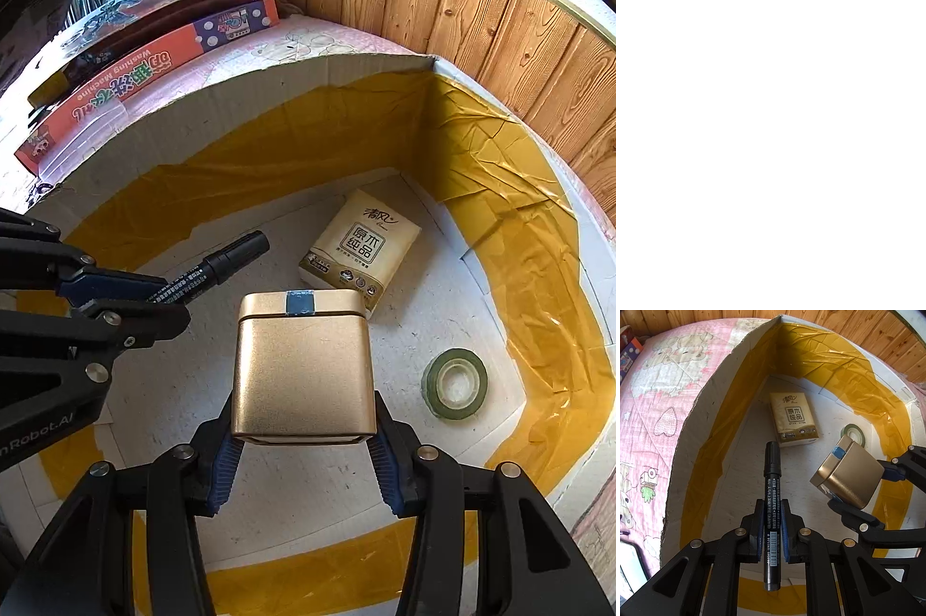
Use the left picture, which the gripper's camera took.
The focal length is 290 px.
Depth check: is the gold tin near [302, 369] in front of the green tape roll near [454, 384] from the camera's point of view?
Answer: yes
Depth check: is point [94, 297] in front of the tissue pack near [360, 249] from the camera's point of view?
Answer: yes
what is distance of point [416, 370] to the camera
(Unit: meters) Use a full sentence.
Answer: Measured from the camera, point [416, 370] is 0.181 m away.
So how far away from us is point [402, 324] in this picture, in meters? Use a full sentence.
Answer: Point [402, 324] is at a depth of 0.189 m.
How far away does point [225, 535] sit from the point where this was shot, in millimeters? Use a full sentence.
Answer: From the lens, point [225, 535] is about 152 mm away.
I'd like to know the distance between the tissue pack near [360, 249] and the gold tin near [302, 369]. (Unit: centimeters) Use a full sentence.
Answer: Measured in 3D, the distance from the tissue pack near [360, 249] to the gold tin near [302, 369] is 10.9 cm.
